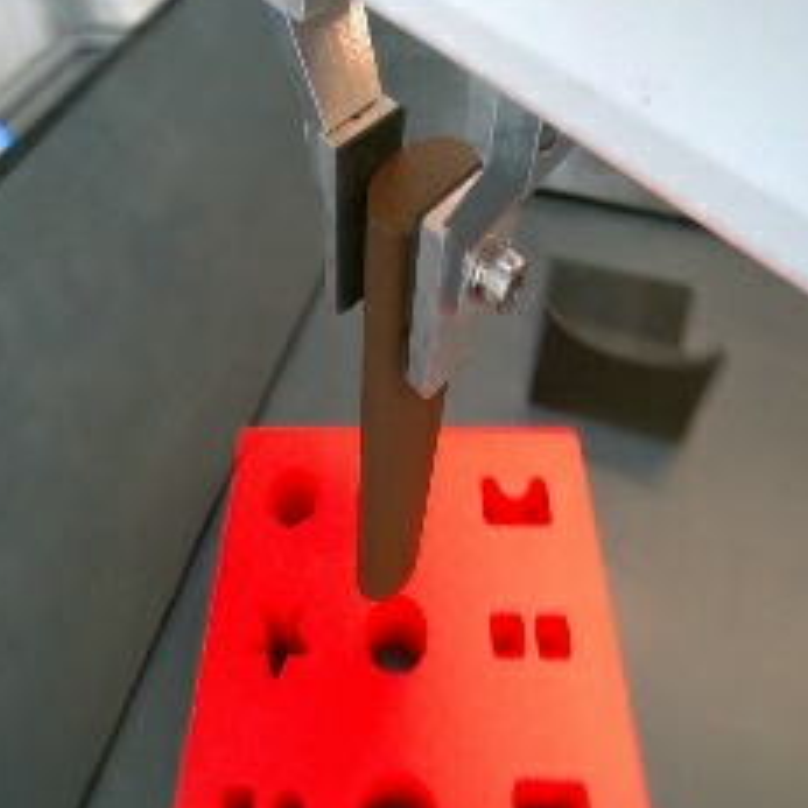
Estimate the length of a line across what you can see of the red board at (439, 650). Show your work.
Physical size ≈ 22.6 cm
Opposite edges: (208, 650), (617, 650)
Apparent size = 617 - 208 = 409 px
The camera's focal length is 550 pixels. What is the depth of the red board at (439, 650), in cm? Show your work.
Distance from the camera = focal length · physical size / apparent size = 550 · 22.6 / 409 = 30.4 cm
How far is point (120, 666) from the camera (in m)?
0.342
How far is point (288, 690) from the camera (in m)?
0.295
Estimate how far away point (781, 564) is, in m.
0.370
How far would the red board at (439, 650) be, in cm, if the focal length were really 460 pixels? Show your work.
Distance from the camera = focal length · physical size / apparent size = 460 · 22.6 / 409 = 25.4 cm
